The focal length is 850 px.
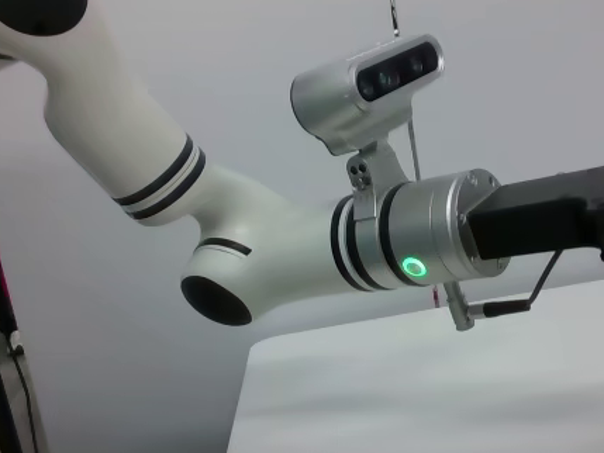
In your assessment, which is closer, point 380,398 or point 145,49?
point 380,398

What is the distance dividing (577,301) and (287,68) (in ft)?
1.15

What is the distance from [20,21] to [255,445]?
30.7 cm

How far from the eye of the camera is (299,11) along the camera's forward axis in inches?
32.01

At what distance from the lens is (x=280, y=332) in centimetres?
85.0

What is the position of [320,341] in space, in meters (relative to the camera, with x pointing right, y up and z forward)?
(0.017, -0.107, 0.794)

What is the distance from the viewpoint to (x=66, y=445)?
881 millimetres

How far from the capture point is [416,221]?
49.9cm

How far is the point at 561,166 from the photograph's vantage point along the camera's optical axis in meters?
0.83

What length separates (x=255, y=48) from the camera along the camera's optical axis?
0.82 m

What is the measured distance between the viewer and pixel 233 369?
85.9 cm

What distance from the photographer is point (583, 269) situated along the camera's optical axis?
0.84m

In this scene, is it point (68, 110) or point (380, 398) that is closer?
point (68, 110)

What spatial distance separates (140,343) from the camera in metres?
0.86

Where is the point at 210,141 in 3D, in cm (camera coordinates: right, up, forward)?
(-8.8, 8.2, 83.7)

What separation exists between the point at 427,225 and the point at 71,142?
220 mm

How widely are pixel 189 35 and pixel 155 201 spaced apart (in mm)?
315

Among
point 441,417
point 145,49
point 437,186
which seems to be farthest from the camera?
point 145,49

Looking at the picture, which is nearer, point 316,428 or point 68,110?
point 68,110

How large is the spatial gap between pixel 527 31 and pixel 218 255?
1.347 feet

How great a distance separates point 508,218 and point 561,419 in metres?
0.15

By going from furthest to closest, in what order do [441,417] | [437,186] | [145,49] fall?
1. [145,49]
2. [441,417]
3. [437,186]

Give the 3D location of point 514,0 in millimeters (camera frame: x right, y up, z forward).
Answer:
(201, 213, 804)
